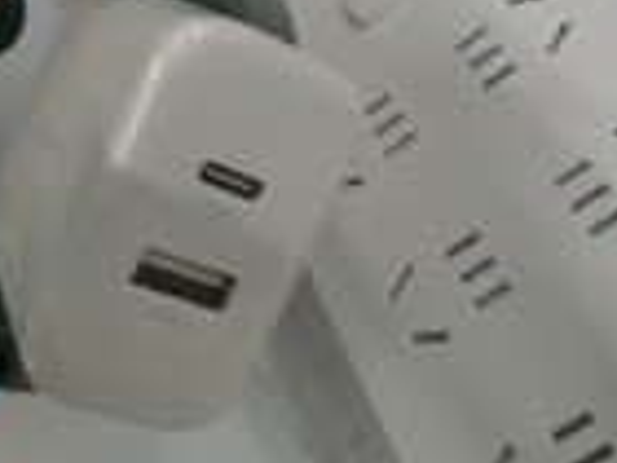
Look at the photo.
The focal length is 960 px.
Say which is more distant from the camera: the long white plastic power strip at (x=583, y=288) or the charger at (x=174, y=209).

My answer is the long white plastic power strip.

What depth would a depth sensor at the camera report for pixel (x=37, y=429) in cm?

Depth: 26.5 centimetres.

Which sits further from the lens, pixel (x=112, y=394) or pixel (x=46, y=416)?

pixel (x=46, y=416)

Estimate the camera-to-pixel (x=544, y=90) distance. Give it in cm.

Close to 19.8 centimetres.

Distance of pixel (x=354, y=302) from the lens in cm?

19.9 centimetres or so.

